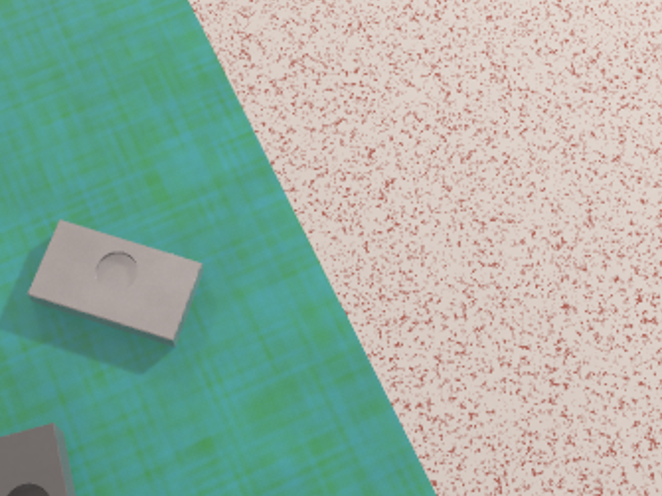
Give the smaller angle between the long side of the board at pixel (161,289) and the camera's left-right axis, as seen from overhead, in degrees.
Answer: 17°
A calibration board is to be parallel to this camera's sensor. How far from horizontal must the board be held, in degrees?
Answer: 21°
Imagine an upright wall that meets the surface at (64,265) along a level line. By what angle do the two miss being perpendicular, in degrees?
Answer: 0°
